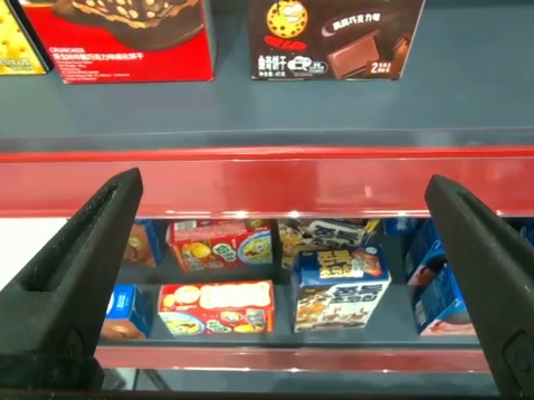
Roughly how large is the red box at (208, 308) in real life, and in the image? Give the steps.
Physical size ≈ 15.1 cm
Opposite edges: (159, 310), (274, 306)
Size in pixels = √((274 - 159)² + (310 - 306)²) = 115 px
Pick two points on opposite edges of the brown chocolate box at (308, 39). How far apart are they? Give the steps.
Physical size ≈ 8.9 cm
Opposite edges: (250, 39), (411, 39)
Size in pixels = 411 - 250 = 161 px
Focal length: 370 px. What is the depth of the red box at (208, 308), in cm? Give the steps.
Distance = focal length · physical size / size in pixels = 370 · 15.1 / 115 = 48.6 cm
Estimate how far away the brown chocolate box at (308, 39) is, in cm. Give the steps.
Distance = focal length · physical size / size in pixels = 370 · 8.9 / 161 = 20.5 cm
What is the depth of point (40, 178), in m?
0.213
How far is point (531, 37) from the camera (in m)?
0.255
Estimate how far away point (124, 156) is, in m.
0.206
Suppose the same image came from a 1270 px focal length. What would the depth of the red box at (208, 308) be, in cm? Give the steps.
Distance = focal length · physical size / size in pixels = 1270 · 15.1 / 115 = 166.8 cm
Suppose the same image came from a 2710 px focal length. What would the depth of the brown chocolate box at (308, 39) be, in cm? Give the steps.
Distance = focal length · physical size / size in pixels = 2710 · 8.9 / 161 = 149.8 cm
